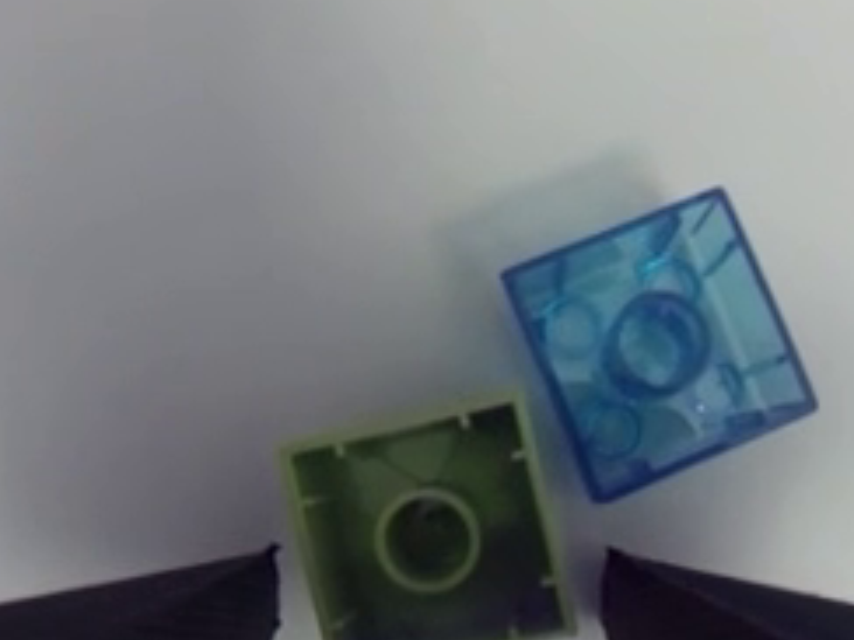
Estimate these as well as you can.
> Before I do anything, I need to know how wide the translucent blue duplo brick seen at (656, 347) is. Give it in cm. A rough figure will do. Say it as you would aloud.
Three centimetres
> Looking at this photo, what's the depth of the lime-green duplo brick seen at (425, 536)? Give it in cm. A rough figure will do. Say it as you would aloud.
Ten centimetres
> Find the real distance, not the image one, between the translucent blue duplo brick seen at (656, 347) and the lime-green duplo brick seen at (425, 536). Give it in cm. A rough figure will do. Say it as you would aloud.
Four centimetres
